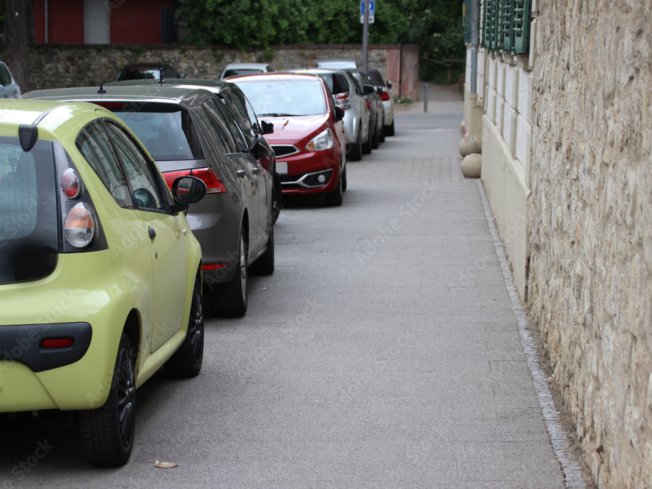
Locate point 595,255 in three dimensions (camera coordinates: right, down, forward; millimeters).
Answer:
(1240, 51, 4223)

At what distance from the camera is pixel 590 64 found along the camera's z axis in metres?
4.68

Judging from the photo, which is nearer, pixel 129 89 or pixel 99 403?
pixel 99 403

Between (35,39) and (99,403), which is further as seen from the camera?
(35,39)

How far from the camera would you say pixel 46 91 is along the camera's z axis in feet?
22.8

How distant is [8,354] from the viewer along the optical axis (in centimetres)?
361

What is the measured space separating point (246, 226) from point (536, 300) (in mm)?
2285

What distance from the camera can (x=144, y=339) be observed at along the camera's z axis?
433 centimetres

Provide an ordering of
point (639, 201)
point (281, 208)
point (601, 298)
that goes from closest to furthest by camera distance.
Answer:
1. point (639, 201)
2. point (601, 298)
3. point (281, 208)

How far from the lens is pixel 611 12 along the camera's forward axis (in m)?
4.04

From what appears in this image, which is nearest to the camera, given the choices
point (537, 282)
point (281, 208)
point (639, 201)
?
point (639, 201)

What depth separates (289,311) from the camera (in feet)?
23.9

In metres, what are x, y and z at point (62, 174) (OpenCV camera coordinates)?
(-1.10, -0.29, 3.81)

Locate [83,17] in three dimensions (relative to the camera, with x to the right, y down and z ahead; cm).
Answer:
(-1166, -1096, 4398)

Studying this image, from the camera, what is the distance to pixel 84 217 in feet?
12.5

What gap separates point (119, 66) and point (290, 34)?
7.65 metres

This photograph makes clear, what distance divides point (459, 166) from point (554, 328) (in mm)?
12944

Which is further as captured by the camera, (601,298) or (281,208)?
(281,208)

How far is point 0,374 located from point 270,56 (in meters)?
36.7

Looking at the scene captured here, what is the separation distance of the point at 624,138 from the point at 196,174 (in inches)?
139

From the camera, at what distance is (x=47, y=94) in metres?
6.84

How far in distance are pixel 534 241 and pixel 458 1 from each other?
43.3m

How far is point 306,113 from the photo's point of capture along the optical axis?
13.8 m
